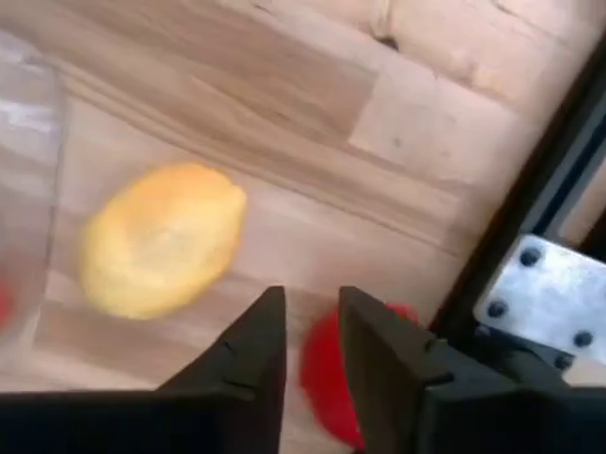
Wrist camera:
tool tip to the black frame rail near (582, 167) along axis - 0.09 meters
end effector lateral offset to the pale yellow fruit near (164, 238) - left by 0.05 meters
the pale yellow fruit near (164, 238) approach-axis distance ahead of gripper - 0.05 meters
TCP centering move for the black frame rail near (582, 167) - right by 0.13 meters; up by 0.02 meters
